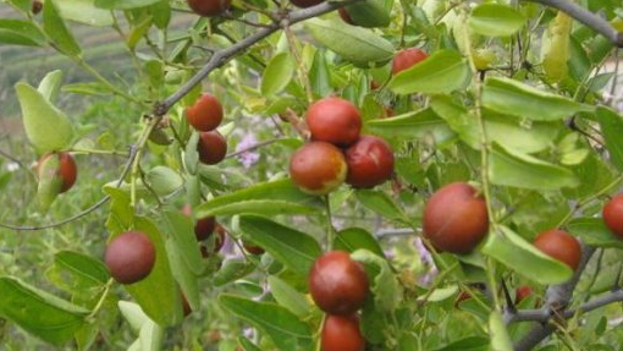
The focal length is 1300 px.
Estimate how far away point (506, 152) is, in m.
0.364
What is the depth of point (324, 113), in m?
0.386
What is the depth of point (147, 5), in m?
0.408
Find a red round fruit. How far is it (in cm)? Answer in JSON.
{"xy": [456, 219], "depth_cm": 36.1}
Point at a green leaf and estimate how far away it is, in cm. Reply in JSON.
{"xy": [262, 201], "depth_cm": 37.4}
